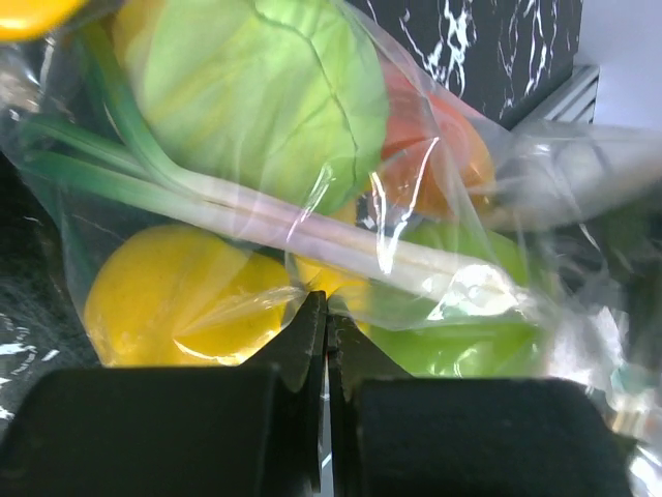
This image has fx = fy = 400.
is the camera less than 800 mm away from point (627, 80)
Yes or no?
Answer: Yes.
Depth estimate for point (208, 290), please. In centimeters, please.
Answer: 13.5
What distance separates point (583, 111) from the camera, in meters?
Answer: 0.536
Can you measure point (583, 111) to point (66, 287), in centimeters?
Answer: 61.6
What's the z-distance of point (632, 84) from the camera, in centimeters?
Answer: 51.9
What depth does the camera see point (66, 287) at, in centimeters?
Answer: 17.0
